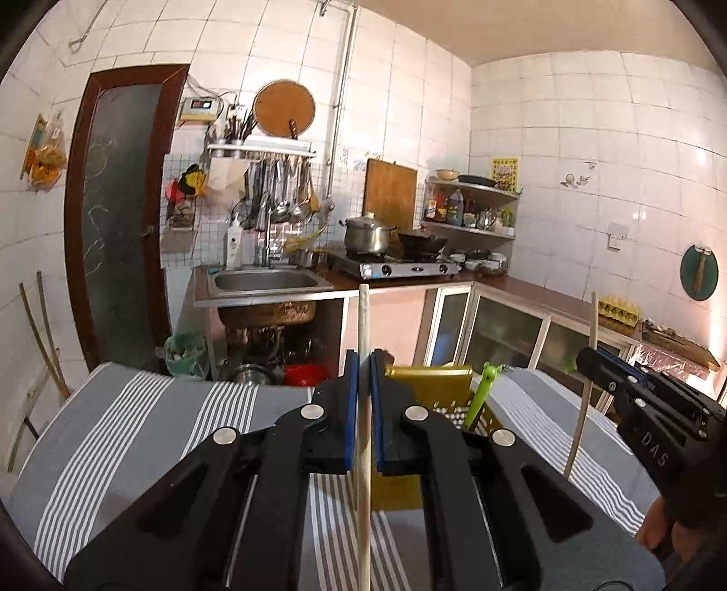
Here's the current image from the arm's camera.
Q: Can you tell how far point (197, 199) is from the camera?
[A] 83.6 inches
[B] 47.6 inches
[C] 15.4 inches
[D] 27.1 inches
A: B
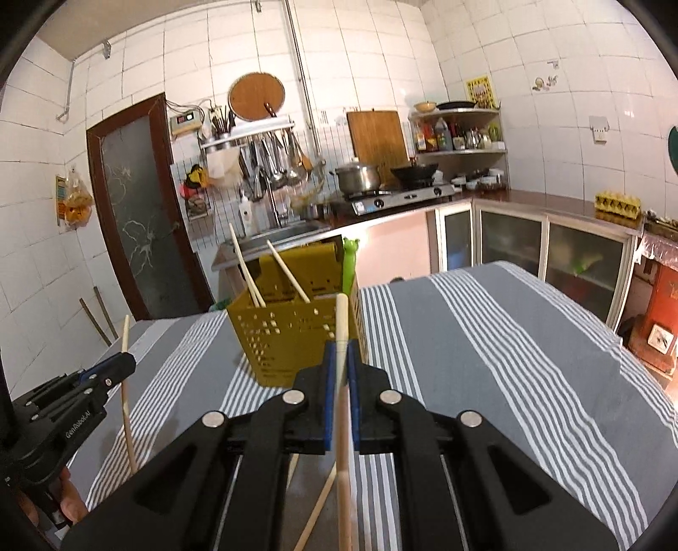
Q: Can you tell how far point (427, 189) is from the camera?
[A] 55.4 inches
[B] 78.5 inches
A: A
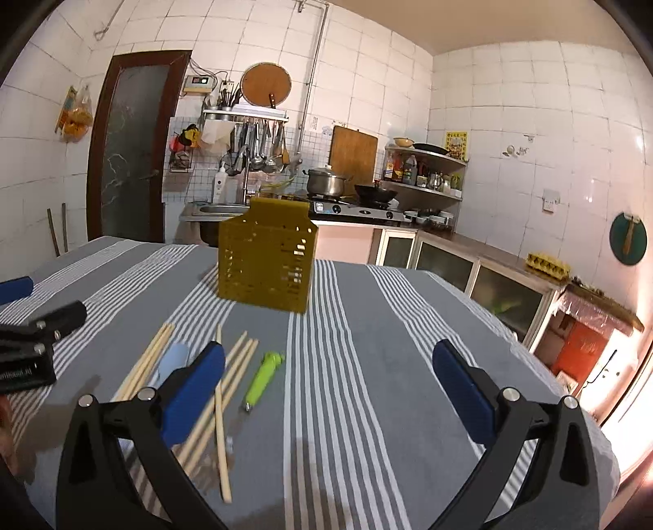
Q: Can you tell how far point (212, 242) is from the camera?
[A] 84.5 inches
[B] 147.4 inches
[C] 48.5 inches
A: C
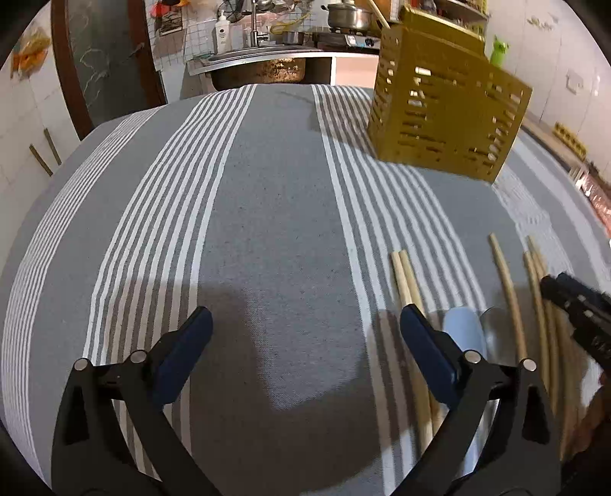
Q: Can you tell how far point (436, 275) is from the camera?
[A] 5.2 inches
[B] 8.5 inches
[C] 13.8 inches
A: A
